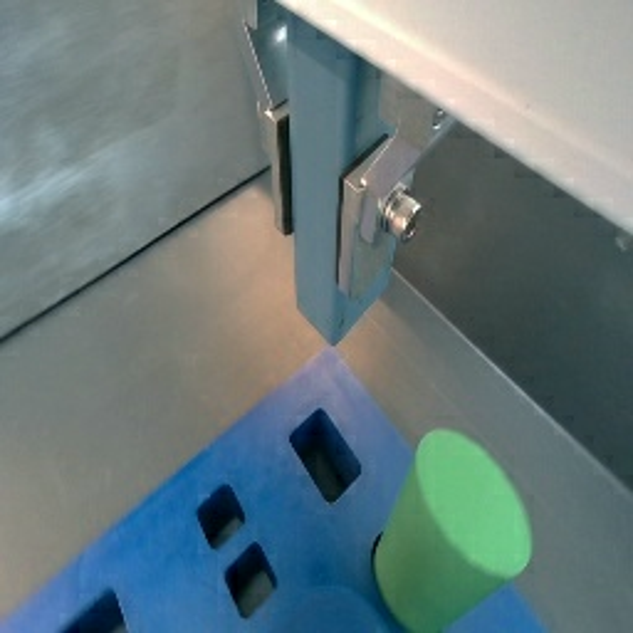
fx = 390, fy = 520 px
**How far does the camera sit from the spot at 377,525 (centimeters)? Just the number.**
22.5

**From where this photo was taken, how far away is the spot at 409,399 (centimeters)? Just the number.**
32.3

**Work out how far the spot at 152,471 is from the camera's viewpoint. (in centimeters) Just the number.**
28.8

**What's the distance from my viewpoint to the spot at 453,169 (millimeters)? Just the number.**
325

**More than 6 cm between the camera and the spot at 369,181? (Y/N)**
Y

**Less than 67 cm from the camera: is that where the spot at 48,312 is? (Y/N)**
Y

